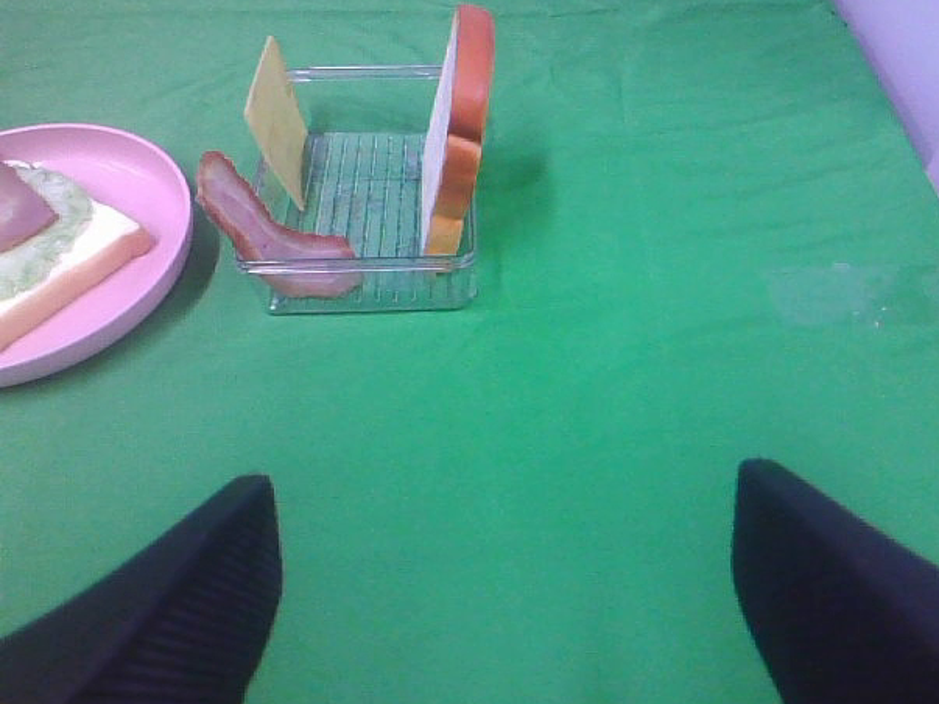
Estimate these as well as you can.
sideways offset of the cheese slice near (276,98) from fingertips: left 0.14 m
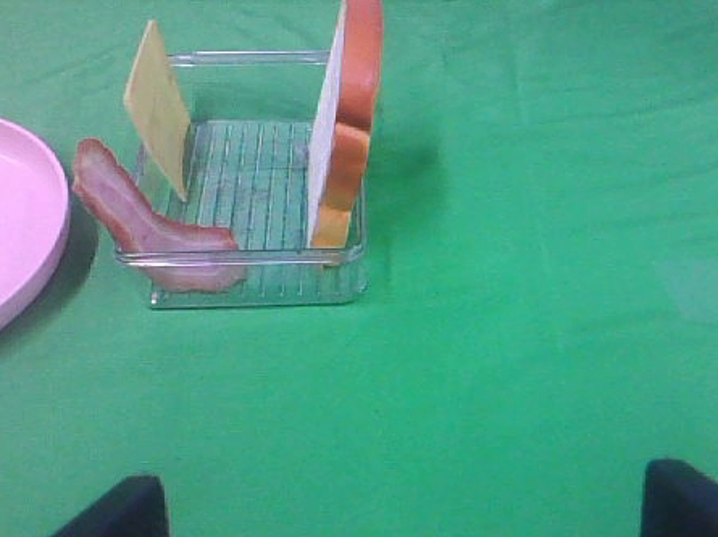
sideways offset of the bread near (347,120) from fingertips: left 0.02 m
